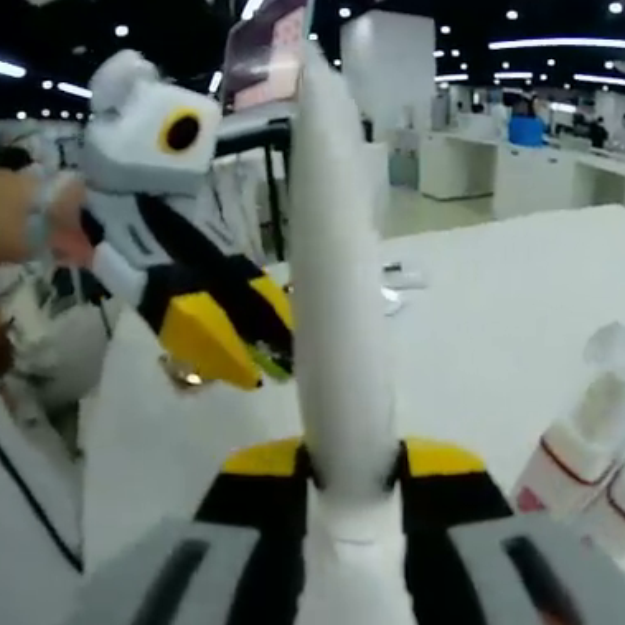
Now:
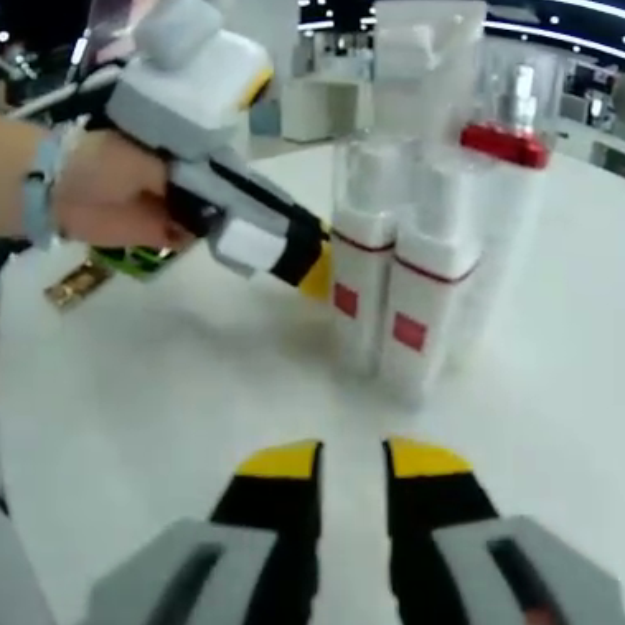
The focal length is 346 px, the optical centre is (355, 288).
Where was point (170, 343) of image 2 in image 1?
hidden
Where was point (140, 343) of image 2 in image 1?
hidden
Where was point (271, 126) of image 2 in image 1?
[409, 178]
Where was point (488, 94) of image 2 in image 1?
out of view
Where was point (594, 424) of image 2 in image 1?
out of view
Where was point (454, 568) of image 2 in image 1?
on the gripper
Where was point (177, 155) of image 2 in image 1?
moved
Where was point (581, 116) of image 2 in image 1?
out of view
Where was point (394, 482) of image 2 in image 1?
on the gripper
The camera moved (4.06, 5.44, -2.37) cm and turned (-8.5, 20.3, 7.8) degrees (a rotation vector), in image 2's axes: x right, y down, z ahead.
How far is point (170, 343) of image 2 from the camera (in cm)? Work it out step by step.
Same point in image 1: hidden, so can't triangulate
Depth ≈ 19.4 cm
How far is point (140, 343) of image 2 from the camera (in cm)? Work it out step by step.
Same point in image 1: hidden, so can't triangulate
Depth ≈ 19.1 cm
